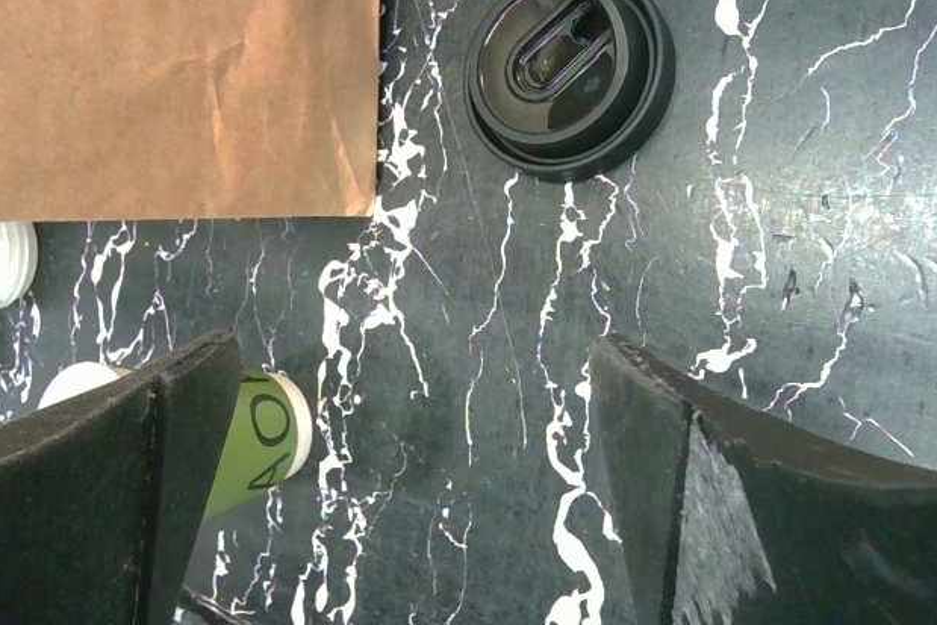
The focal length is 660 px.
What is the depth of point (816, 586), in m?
0.06
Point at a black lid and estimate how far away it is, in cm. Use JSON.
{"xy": [569, 64], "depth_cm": 26.0}
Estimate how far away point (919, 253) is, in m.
0.23
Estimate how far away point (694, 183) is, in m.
0.26
